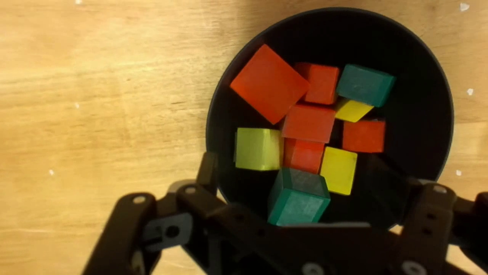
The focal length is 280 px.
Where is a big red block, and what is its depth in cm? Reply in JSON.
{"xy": [270, 84], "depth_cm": 20.6}
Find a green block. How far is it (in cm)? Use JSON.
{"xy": [364, 84], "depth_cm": 20.7}
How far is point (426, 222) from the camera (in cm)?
8.9
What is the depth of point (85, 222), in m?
0.286
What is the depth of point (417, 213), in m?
0.093
